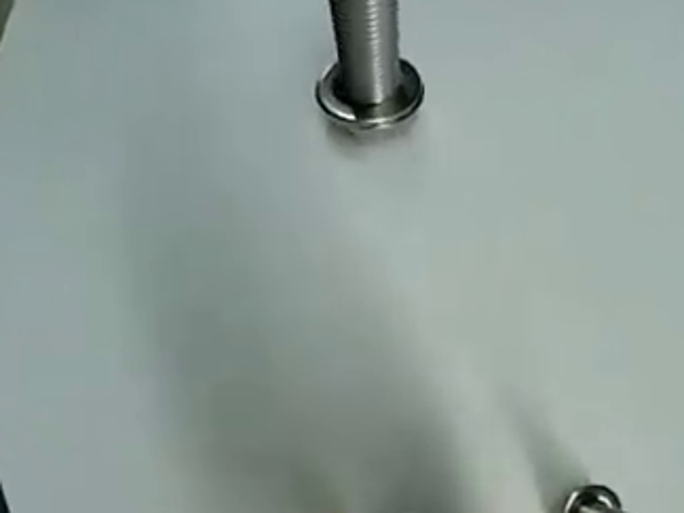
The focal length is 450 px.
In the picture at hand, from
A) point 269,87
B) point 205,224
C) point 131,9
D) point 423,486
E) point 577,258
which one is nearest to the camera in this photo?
point 423,486

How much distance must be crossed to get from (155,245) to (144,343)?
0.036 metres

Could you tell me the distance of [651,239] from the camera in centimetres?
13.6

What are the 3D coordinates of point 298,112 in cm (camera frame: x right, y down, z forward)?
(-1.8, -5.8, 17.2)

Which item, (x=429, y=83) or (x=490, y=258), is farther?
(x=429, y=83)

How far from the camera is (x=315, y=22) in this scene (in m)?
0.195

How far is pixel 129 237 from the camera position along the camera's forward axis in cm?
16.0

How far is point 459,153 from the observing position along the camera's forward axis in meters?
0.156

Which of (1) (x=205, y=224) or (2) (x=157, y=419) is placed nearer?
(2) (x=157, y=419)

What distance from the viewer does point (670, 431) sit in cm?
10.9

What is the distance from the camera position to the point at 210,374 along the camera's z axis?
13.5 centimetres

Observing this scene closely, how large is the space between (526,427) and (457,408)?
2.2 centimetres

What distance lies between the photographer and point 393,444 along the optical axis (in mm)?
121

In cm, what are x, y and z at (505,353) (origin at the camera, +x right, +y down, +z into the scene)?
(5.0, 2.9, 12.7)

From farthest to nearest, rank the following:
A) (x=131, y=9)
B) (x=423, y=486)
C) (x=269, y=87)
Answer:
(x=131, y=9) → (x=269, y=87) → (x=423, y=486)

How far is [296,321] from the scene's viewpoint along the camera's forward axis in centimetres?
13.8

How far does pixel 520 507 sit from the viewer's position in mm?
108

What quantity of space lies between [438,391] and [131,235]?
0.413ft

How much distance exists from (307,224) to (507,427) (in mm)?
92

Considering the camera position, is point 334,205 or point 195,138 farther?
point 195,138

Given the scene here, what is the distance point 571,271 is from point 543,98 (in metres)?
0.078

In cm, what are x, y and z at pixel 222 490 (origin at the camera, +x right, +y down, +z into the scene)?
(-3.9, 7.0, 12.1)
